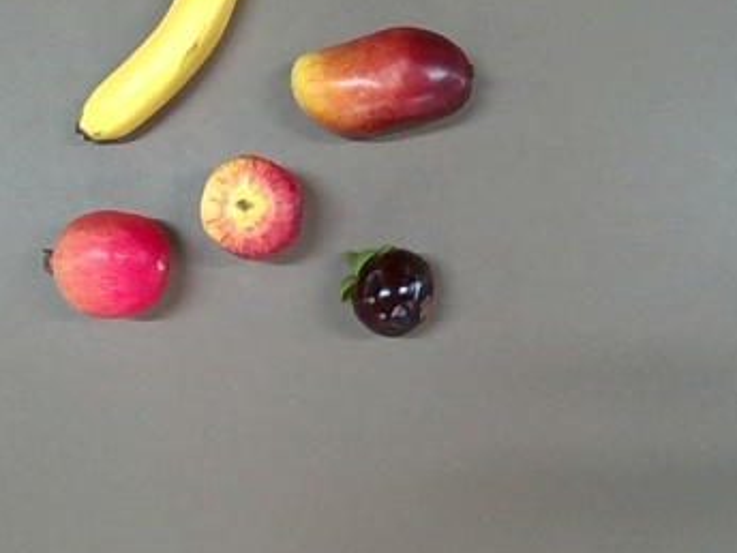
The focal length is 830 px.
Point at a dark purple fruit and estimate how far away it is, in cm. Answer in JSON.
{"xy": [393, 288], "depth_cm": 56.5}
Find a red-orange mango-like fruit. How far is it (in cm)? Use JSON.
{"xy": [384, 80], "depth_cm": 54.1}
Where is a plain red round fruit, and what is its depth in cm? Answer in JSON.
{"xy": [110, 262], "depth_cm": 55.6}
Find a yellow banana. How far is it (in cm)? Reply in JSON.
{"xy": [172, 11], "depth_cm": 56.5}
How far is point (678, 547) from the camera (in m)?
0.63
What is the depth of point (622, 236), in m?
0.60
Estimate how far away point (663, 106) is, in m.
0.59
